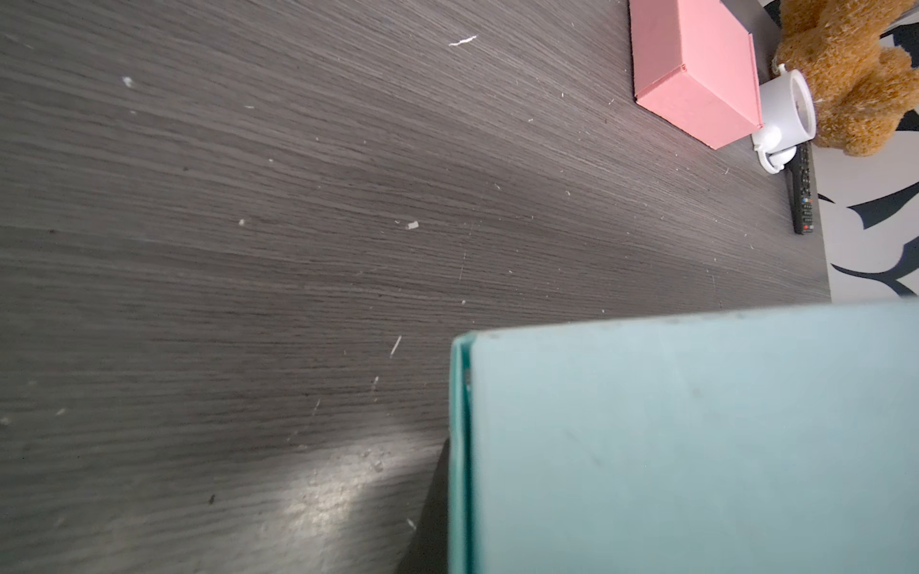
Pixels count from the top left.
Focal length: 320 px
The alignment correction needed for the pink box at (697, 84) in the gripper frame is 18.8cm right and 10.0cm up.
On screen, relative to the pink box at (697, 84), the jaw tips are lower.
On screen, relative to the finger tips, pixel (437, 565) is lower.
